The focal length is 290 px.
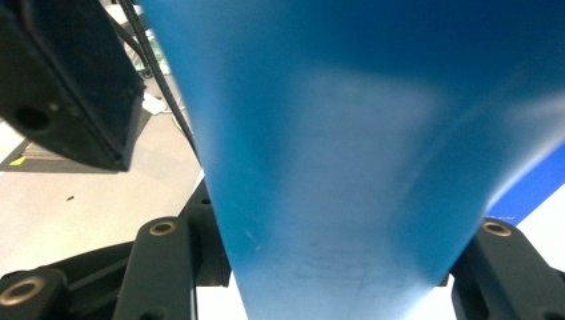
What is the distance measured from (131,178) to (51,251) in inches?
15.86

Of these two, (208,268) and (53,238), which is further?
(53,238)

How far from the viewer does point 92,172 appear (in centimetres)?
136.8

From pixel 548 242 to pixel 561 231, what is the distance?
0.03 m

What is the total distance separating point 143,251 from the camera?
63 millimetres

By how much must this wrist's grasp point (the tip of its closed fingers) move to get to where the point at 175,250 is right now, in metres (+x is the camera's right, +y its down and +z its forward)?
(-0.033, 0.014, -0.048)

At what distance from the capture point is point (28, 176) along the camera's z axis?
1.36 meters

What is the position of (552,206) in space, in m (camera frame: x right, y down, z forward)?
(0.331, 0.057, 0.353)

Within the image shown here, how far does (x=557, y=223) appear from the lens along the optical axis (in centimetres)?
33.5

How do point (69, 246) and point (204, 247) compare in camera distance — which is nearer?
point (204, 247)

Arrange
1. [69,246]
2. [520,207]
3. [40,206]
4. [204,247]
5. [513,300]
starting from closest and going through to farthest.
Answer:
[513,300]
[204,247]
[520,207]
[69,246]
[40,206]

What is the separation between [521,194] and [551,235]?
10.2 cm

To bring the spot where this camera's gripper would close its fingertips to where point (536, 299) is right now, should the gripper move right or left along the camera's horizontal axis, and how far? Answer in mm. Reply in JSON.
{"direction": "right", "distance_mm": 39}

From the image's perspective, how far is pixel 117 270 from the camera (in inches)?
2.79

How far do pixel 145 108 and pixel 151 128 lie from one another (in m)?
0.22

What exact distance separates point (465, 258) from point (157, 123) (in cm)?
175.1

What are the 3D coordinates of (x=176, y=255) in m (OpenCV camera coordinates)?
(-0.023, 0.021, 0.063)

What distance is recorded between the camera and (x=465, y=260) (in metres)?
0.07

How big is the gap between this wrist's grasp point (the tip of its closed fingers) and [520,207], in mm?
296

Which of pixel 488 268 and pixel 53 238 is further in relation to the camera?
pixel 53 238

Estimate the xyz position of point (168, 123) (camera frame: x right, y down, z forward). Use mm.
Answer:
(-642, -206, 1636)

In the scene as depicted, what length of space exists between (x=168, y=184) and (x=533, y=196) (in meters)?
1.28

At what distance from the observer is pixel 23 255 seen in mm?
1057

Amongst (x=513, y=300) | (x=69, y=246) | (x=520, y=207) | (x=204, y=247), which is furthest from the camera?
(x=69, y=246)

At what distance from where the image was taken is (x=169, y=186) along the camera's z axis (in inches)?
51.30

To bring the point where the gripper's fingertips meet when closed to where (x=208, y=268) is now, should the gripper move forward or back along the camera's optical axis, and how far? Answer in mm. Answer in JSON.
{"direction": "back", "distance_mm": 31}

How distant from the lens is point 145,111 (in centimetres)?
173.5
